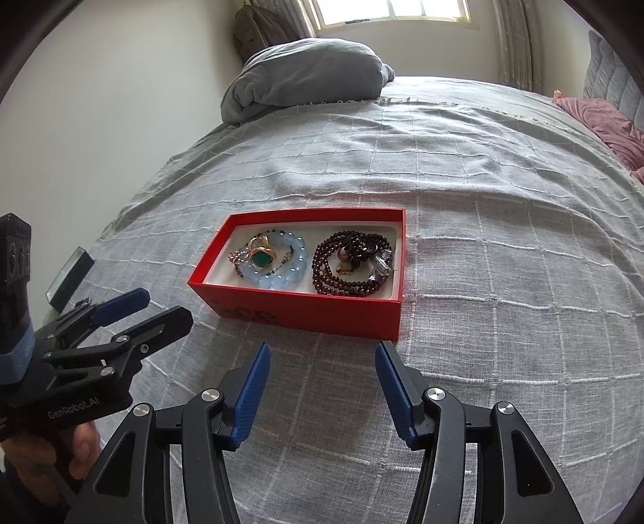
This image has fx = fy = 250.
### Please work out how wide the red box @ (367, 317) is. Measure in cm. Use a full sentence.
Side to side, the width of the red box @ (367, 317) is about 10.7 cm.

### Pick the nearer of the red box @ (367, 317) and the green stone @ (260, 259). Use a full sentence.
Of the red box @ (367, 317) and the green stone @ (260, 259), the shallower in depth is the red box.

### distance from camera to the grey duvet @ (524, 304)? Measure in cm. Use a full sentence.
In this image, the depth of the grey duvet @ (524, 304) is roughly 16.6 cm.

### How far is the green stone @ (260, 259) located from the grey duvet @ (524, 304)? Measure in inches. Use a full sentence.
The 3D distance between the green stone @ (260, 259) and the grey duvet @ (524, 304) comes to 9.4 in.

